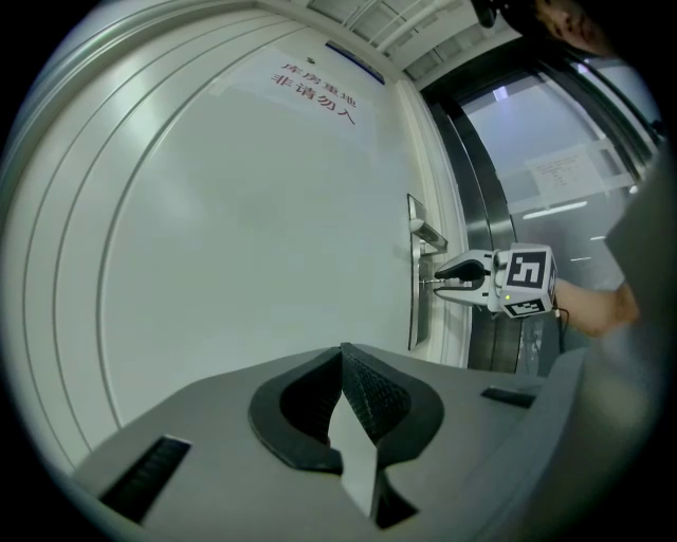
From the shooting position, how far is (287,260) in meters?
0.17

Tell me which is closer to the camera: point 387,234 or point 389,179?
point 387,234

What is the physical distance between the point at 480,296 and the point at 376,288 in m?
0.18

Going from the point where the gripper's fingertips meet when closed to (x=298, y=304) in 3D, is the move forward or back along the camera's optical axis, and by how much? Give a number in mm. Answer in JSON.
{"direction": "forward", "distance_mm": 61}

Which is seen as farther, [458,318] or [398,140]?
[398,140]

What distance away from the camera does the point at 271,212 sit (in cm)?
16.3

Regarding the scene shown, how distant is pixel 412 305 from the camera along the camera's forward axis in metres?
0.29

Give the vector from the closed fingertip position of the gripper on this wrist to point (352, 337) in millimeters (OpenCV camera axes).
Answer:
(8, 40, 98)

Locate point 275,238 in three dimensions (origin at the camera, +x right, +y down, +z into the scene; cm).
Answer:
(-7.1, -3.3, 16.4)

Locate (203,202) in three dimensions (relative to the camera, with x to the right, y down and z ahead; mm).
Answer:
(-137, -66, 123)

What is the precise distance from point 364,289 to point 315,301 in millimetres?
78

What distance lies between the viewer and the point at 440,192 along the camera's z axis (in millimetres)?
380

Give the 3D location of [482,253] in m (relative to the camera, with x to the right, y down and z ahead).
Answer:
(0.246, -0.027, 0.221)

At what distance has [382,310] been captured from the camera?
0.805 feet

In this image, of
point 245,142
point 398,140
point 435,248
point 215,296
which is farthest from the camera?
point 398,140

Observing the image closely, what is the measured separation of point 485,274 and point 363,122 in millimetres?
400

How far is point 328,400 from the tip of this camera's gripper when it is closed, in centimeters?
4.3

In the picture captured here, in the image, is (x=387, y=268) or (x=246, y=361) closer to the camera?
(x=246, y=361)

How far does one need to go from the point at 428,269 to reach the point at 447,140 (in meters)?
0.87

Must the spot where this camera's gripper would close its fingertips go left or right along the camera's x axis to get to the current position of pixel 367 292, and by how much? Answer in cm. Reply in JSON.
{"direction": "right", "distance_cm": 3.2}

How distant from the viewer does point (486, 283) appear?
0.21 meters

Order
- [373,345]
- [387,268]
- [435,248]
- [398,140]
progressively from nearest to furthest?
[373,345], [387,268], [435,248], [398,140]

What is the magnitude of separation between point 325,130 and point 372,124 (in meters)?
0.18

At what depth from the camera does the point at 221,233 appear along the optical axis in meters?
0.13

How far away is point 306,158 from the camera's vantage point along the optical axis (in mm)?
194

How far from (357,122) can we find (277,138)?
210 millimetres

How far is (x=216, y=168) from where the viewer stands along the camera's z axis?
0.423 ft
